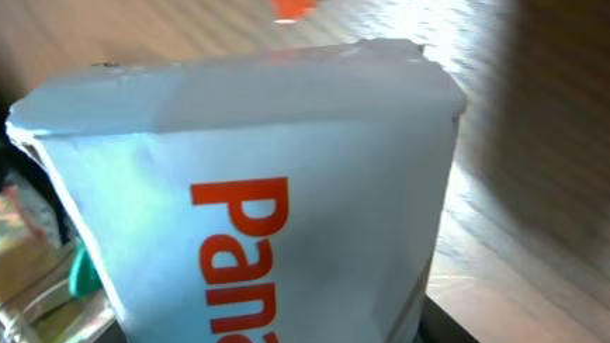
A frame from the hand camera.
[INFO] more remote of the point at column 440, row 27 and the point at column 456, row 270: point at column 456, row 270
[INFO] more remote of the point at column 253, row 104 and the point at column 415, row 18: point at column 415, row 18
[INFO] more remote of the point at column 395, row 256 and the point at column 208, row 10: point at column 208, row 10
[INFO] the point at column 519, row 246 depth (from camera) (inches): 5.6
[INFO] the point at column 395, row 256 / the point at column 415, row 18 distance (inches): 3.2
